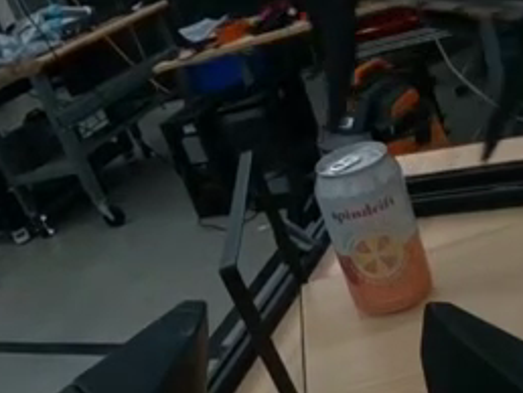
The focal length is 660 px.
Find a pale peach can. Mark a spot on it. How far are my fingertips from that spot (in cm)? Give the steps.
Where the fingertips would meet: at (322, 335), depth ≈ 11.0 cm
Pale peach can: at (363, 197), depth ≈ 46.3 cm
Ahead = object depth - fingertip depth = 46.3 - 11.0 = 35.3 cm
Right of the fingertips ≈ 6.2 cm
Down from the fingertips ≈ -3.5 cm
Straight-line distance = √(ahead² + right² + down²) = √(35.3² + 6.2² + (-3.5)²) = 36.0 cm
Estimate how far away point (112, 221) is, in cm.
384.2
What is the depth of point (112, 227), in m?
3.818
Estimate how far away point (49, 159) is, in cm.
398.4
